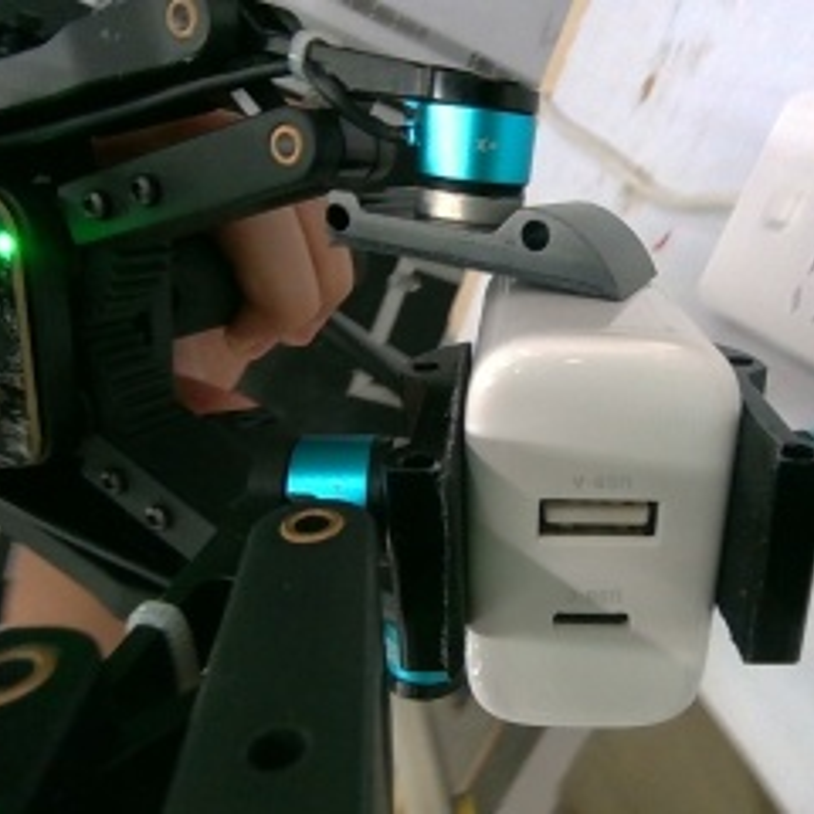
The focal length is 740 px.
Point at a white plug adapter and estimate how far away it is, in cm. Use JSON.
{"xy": [602, 405], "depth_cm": 8.6}
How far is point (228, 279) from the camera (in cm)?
17.0
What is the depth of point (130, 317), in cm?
13.3
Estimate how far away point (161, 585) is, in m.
0.126
